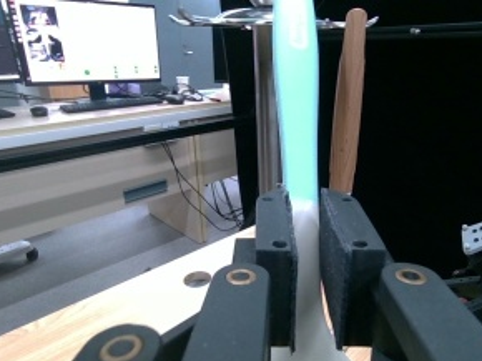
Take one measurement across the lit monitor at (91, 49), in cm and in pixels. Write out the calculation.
Actual size ≈ 60.1 cm
Edge pixels: (19, 49), (157, 49)
Apparent size = 157 - 19 = 138 px
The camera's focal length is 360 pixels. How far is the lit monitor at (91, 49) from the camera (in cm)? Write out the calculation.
Distance from the camera = focal length × actual size / apparent size = 360 × 60.1 / 138 = 156.8 cm
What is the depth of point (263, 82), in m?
0.246
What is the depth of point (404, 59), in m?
1.005
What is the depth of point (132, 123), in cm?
147.4
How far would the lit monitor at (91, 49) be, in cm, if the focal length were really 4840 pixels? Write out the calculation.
Distance from the camera = focal length × actual size / apparent size = 4840 × 60.1 / 138 = 2107.9 cm
